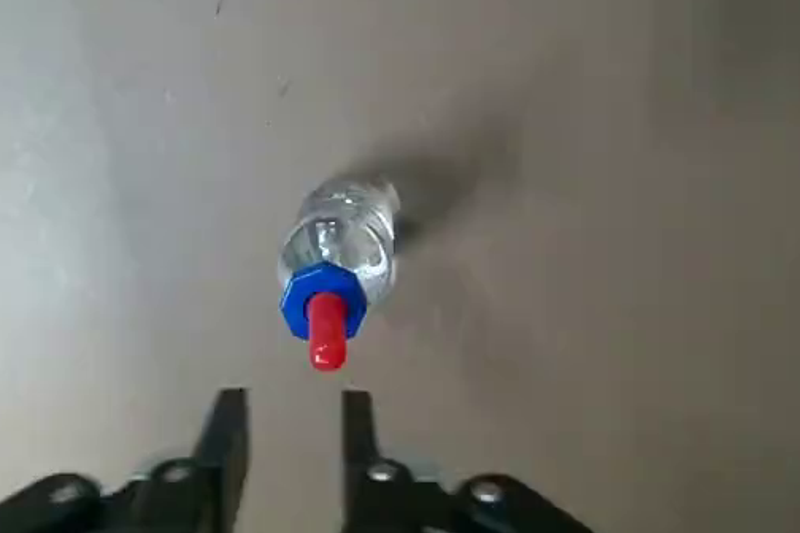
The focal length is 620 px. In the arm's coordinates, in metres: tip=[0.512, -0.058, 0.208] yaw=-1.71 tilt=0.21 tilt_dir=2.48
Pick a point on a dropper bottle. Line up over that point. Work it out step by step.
Dropper bottle: pixel (340, 248)
Spot straight below the gripper: (342, 241)
Error right in the picture: about -0.002 m
Error up in the picture: about -0.003 m
Picture right, in the arm's axes = (cos(yaw), sin(yaw)) = (cos(-1.71), sin(-1.71)) = (-0.139, -0.990)
Picture up, in the arm's axes = (-sin(yaw), cos(yaw)) = (0.990, -0.139)
Move = error right * picture right + error up * picture up = -0.002 * (-0.139, -0.990) + (-0.003) * (0.990, -0.139) = (-0.003, 0.002) m
Goal = tip + move = (0.512, -0.058) + (-0.003, 0.002) = (0.509, -0.056) m
Length of the move = sqrt((-0.003)^2 + 0.002^2) = 0.004 m
Lined up already (within 0.02 m)? 0.004 < 0.02, so yes
